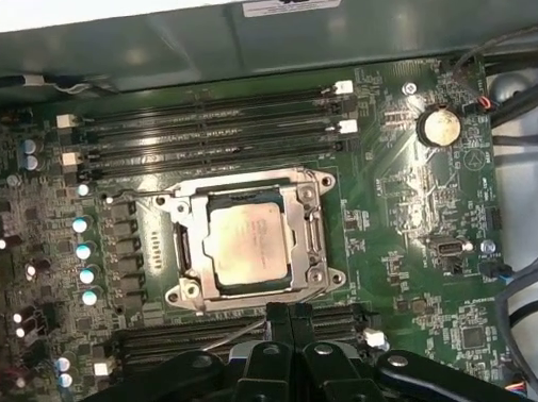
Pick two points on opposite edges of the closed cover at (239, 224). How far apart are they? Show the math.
Physical size ≈ 7.6 cm
Opposite edges: (234, 173), (249, 308)
Apparent size = √((249 − 234)² + (308 − 173)²) = 136 px
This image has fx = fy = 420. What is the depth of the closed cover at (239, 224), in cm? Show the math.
Depth = focal length × physical size / apparent size = 420 × 7.6 / 136 = 23.5 cm
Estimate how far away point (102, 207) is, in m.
0.239
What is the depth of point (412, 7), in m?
0.146
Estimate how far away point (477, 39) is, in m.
0.208
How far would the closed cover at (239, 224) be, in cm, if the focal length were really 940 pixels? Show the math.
Depth = focal length × physical size / apparent size = 940 × 7.6 / 136 = 52.5 cm
